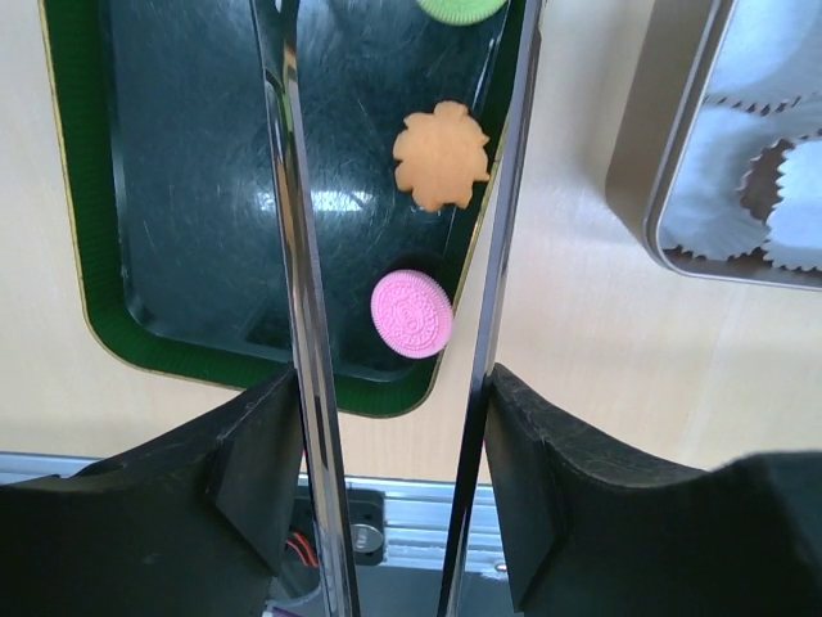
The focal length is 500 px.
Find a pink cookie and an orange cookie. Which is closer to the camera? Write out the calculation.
Pink cookie: at (412, 315), depth ≈ 24.2 cm
Orange cookie: at (441, 153), depth ≈ 20.3 cm
Depths: 20.3 < 24.2
Closer: orange cookie
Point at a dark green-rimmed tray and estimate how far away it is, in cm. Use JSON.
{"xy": [161, 106], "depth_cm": 21.7}
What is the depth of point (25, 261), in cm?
26.1
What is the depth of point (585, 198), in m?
0.229
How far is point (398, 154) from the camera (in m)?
0.211
